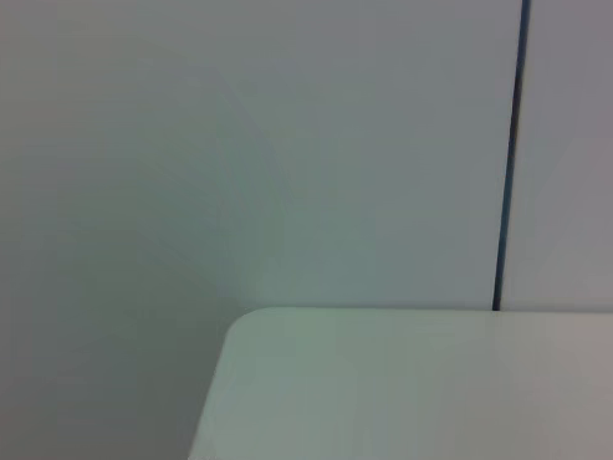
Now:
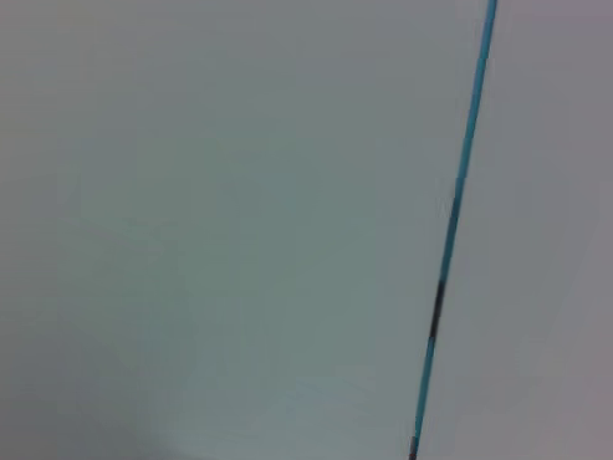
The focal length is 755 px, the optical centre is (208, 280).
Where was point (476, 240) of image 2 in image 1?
[553, 19]
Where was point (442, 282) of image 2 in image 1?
[518, 73]
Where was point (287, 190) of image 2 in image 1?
[341, 3]
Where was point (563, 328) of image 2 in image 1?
out of view
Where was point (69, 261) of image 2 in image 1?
[114, 128]
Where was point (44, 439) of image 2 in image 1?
[118, 315]
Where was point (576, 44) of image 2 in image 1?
out of view
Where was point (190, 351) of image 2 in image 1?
[256, 199]
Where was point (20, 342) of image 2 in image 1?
[77, 223]
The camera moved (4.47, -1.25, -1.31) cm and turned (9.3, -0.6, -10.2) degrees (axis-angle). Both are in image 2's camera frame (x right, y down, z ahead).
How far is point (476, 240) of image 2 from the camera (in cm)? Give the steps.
In image 1: (553, 19)
Lens distortion: small
Corrected for the turn = (553, 19) rotated by (-9.3, 0.6, 10.2) degrees = (579, 211)
Disparity in x = 579 - 476 = 103 px
Pixels from centre = 579 - 208 = 371 px
Depth = (focal length * move right - pixels from centre * move ahead) / disparity = (755 * 4.47 - 371 * (-1.31)) / 103 = (3374.85 - (-486.01)) / 103 = 3860.86 / 103 = 37.5 cm
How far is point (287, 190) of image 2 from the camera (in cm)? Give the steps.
In image 1: (341, 3)
Lens distortion: small
Corrected for the turn = (341, 3) rotated by (-9.3, 0.6, 10.2) degrees = (378, 161)
Disparity in x = 378 - 287 = 91 px
Pixels from centre = 378 - 208 = 170 px
Depth = (focal length * move right - pixels from centre * move ahead) / disparity = (755 * 4.47 - 170 * (-1.31)) / 91 = (3374.85 - (-222.7)) / 91 = 3597.55 / 91 = 39.5 cm
